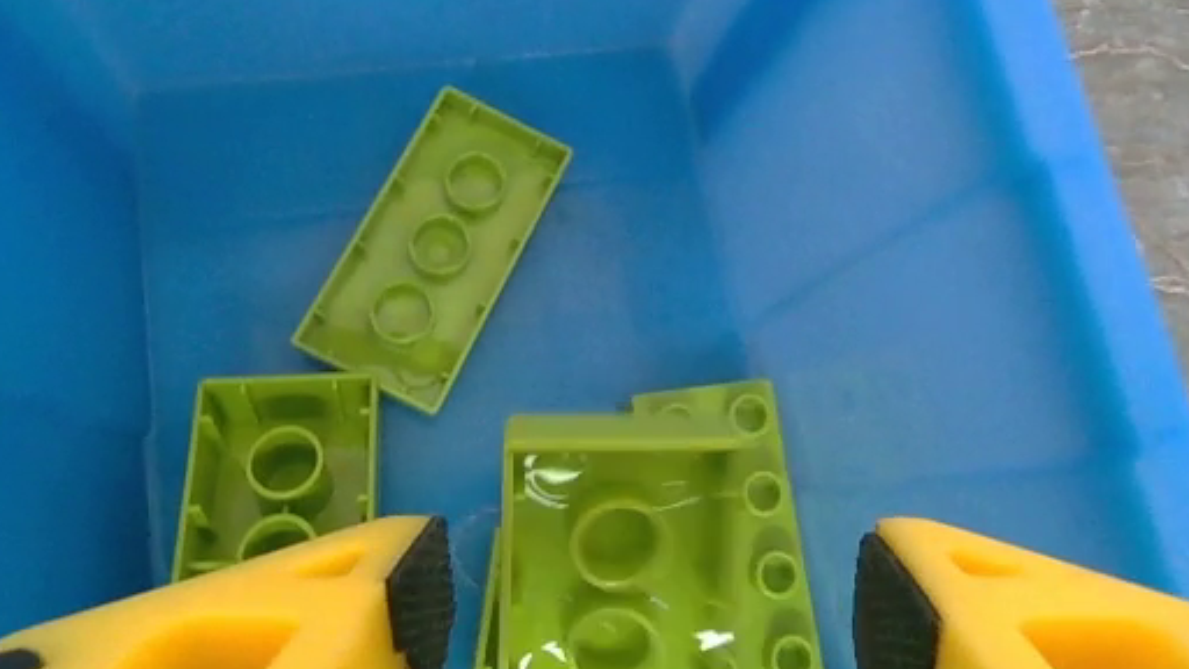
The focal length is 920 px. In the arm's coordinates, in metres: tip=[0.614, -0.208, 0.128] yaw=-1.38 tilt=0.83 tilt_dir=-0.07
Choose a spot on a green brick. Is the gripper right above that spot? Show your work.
Green brick: at (609, 547)
Where the gripper would land: (542, 554)
Gap right in the image ≈ 0.012 m
Gap up in the image ≈ 0.001 m
Image right, in the arm's axes = (cos(yaw), sin(yaw)) = (cos(-1.38), sin(-1.38)) = (0.190, -0.982)
Image up, in the arm's axes = (-sin(yaw), cos(yaw)) = (0.982, 0.190)
Move = gap right × image right + gap up × image up = 0.012 × (0.190, -0.982) + 0.001 × (0.982, 0.190) = (0.003, -0.012) m
Goal = tip + move = (0.614, -0.208) + (0.003, -0.012) = (0.617, -0.220) m
Distance to move = √(0.003² + (-0.012)²) = 0.012 m
Lined up (within 0.02 m)? 0.012 < 0.02, so yes
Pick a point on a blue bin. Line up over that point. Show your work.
Blue bin: at (839, 128)
Where the gripper would land: (542, 554)
Gap right in the image ≈ 0.043 m
Gap up in the image ≈ 0.069 m
Image right, in the arm's axes = (cos(yaw), sin(yaw)) = (cos(-1.38), sin(-1.38)) = (0.190, -0.982)
Image up, in the arm's axes = (-sin(yaw), cos(yaw)) = (0.982, 0.190)
Move = gap right × image right + gap up × image up = 0.043 × (0.190, -0.982) + 0.069 × (0.982, 0.190) = (0.076, -0.029) m
Goal = tip + move = (0.614, -0.208) + (0.076, -0.029) = (0.690, -0.237) m
Distance to move = √(0.076² + (-0.029)²) = 0.081 m
Lined up to begin with (within 0.02 m)? 0.081 ≥ 0.02, so no
